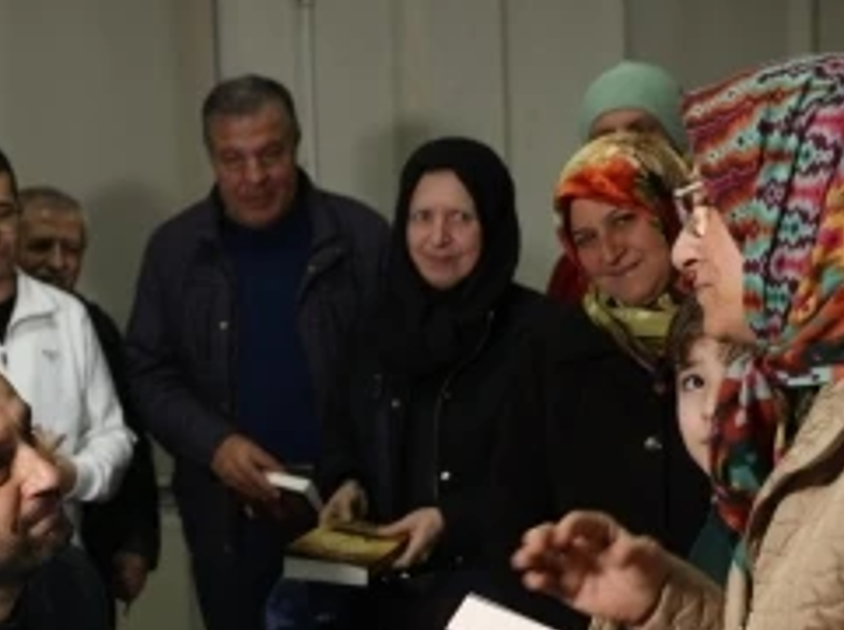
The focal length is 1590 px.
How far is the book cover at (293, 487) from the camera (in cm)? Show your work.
Opposite edges: (267, 472), (322, 507)
Real size ~ 13.0 cm
Size in the image = sqrt((322 - 267)**2 + (507 - 472)**2) = 65 px
Distance = focal length * real size / size in the image = 1590 * 13.0 / 65 = 318.0 cm
